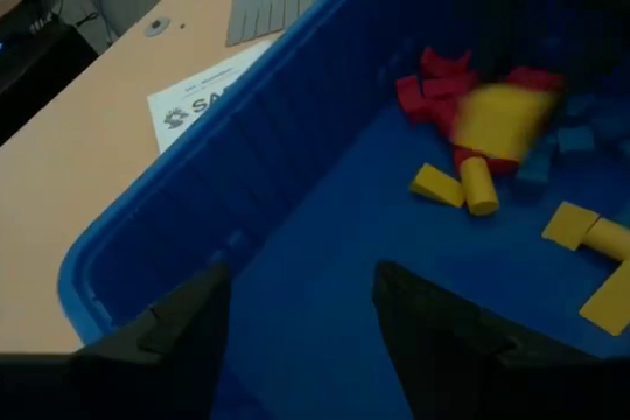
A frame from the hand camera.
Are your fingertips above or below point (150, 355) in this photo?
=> above
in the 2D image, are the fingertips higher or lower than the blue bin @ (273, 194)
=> lower
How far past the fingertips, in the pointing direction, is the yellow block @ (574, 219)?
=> 244 millimeters
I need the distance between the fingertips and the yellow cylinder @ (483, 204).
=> 364 millimeters
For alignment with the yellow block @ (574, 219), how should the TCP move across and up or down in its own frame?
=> right: 286 millimeters, down: 75 millimeters
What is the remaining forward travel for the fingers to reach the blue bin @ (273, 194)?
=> 343 millimeters
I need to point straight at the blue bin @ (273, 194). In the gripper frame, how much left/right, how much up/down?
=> left: 7 millimeters, down: 80 millimeters
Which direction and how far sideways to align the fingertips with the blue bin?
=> left: 7 millimeters
